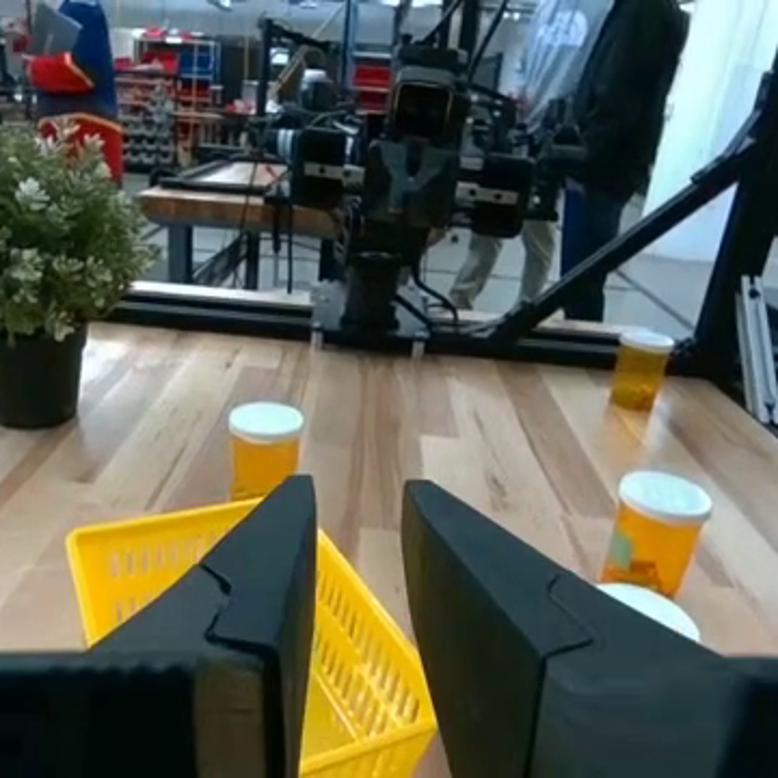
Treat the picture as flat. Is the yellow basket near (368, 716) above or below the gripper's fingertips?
Below.
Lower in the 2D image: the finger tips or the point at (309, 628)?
The point at (309, 628).
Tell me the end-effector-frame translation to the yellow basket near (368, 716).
1.6cm to the right, 16.1cm down, 12.2cm forward.
